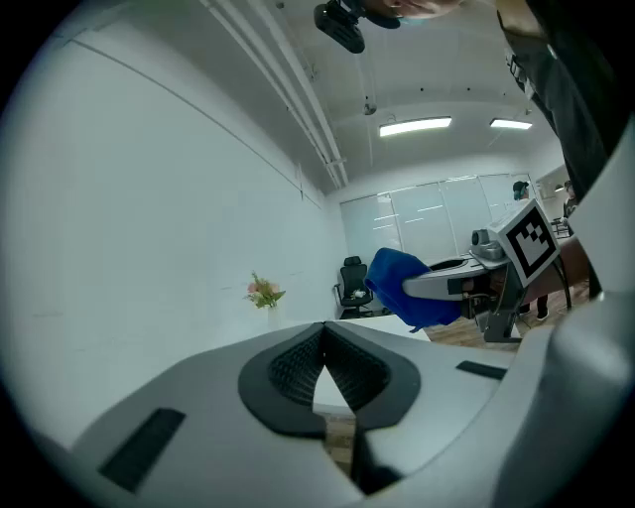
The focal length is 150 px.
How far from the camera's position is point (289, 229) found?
1480 mm

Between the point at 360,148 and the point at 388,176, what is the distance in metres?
0.83

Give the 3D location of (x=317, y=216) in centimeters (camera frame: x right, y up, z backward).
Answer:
(-4.3, 55.7, -230.6)

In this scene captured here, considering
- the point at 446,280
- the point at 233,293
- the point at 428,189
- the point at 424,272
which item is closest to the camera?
the point at 446,280

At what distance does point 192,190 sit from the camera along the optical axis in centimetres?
59.3

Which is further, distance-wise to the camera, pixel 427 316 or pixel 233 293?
pixel 233 293

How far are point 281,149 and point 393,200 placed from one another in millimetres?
2171

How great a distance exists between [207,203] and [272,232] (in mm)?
583

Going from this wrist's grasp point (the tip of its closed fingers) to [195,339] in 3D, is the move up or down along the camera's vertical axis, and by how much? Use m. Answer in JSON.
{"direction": "down", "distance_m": 0.344}

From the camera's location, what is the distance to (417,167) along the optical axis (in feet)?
7.89

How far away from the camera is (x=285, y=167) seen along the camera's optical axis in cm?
156.9

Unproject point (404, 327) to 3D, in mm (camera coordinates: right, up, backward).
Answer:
(421, -379, -639)

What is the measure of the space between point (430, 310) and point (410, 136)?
12.295 feet

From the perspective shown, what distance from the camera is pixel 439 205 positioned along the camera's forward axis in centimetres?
231.2

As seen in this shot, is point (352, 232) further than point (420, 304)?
Yes

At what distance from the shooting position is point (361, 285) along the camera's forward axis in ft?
8.53

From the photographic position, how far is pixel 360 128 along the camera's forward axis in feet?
7.15

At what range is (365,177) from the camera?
2761 mm

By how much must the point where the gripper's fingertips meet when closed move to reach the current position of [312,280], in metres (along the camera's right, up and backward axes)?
(-0.101, -0.288, -1.667)

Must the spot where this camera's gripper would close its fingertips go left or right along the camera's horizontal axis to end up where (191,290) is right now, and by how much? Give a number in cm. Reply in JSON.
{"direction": "left", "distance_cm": 58.9}

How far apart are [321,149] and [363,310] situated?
272.8cm

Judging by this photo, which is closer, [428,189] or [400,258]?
[400,258]

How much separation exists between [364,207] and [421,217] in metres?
1.10

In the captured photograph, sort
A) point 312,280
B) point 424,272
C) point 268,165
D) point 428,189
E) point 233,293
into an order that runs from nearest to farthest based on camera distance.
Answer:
point 424,272
point 233,293
point 268,165
point 312,280
point 428,189

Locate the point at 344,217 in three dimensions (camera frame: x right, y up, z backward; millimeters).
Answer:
(502, 691, -2926)

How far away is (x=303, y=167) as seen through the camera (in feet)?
6.82

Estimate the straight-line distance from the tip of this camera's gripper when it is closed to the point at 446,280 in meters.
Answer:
0.14
